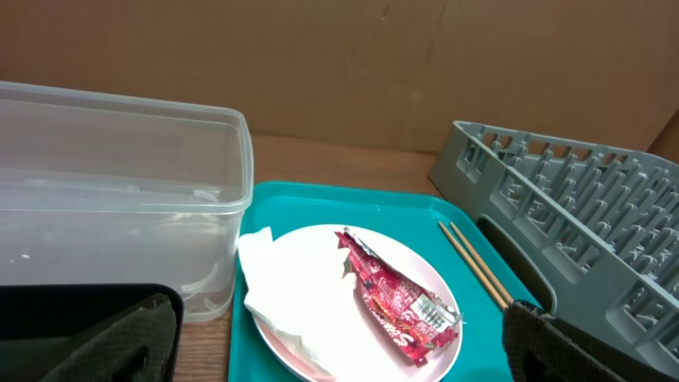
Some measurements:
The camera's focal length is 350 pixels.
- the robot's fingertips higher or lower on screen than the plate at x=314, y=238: lower
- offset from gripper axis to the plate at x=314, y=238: left: 1.0 inches, then down: 5.0 inches
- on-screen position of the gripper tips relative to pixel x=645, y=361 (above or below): above
